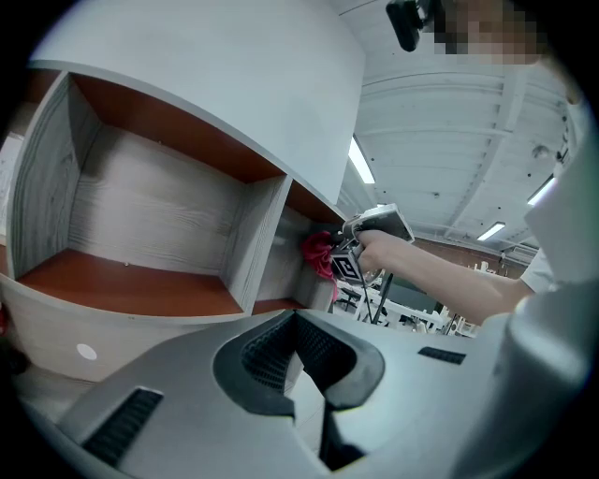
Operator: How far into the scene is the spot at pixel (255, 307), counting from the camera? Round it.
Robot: It's roughly 0.32 metres from the lens.
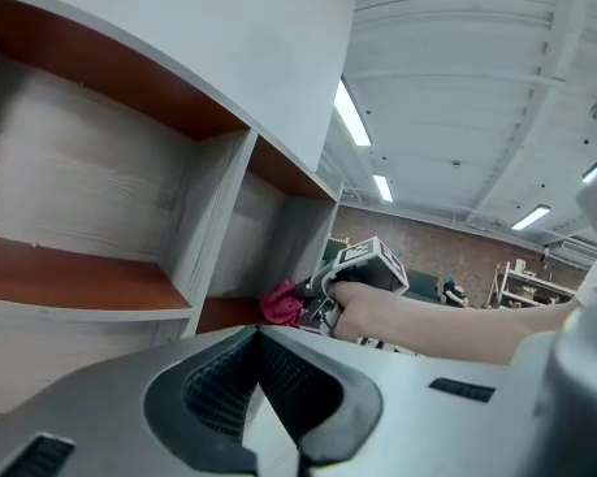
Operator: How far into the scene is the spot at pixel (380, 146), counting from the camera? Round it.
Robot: It's roughly 2.90 metres from the lens.
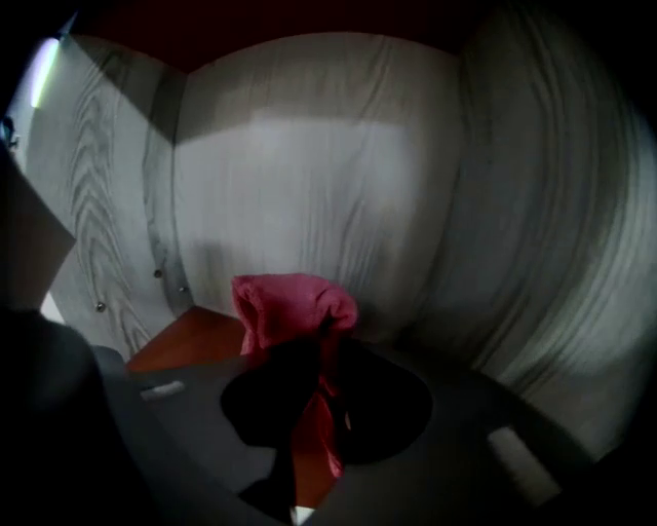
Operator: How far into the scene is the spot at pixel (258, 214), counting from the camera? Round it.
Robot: It's roughly 0.11 metres from the lens.
